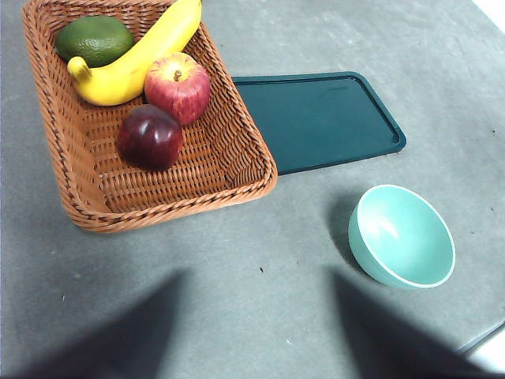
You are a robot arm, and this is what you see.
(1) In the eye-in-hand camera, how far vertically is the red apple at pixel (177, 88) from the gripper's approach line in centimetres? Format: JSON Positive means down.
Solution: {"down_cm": -4.0}
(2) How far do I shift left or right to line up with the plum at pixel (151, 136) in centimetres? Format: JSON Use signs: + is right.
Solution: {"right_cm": -10.1}
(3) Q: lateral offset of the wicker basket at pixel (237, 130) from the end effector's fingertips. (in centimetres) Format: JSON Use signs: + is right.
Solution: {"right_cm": -2.4}
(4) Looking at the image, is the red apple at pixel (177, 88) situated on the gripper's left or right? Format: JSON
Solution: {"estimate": "left"}
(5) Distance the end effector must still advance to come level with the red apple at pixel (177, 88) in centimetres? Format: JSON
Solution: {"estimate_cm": 27.5}
